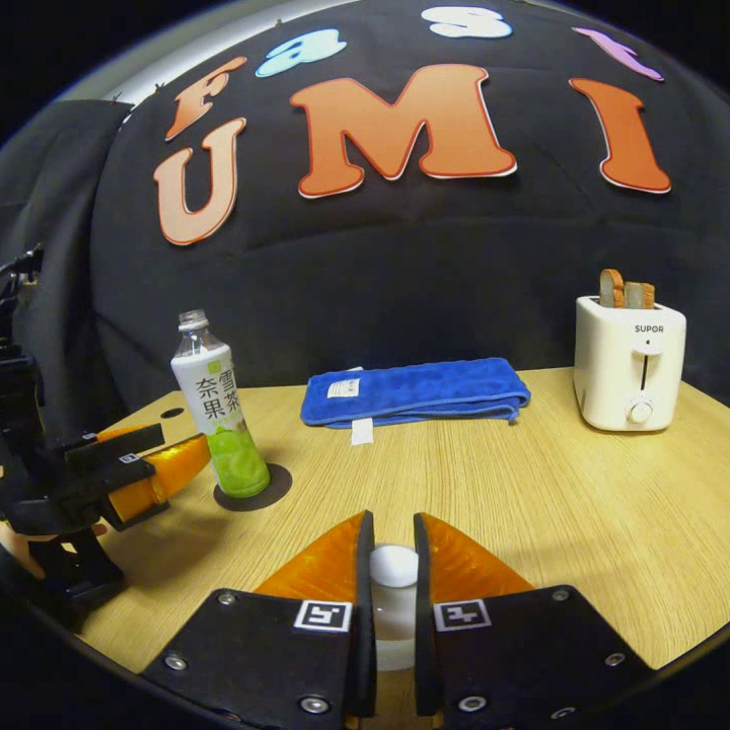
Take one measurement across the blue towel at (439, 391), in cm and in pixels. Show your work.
Physical span ≈ 38.8 cm
Edges: (304, 398), (527, 388)
Span in pixels = √((527 − 304)² + (398 − 388)²) = 223 px
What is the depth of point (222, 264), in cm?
59.3
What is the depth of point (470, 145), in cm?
42.0
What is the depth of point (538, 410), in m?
0.468
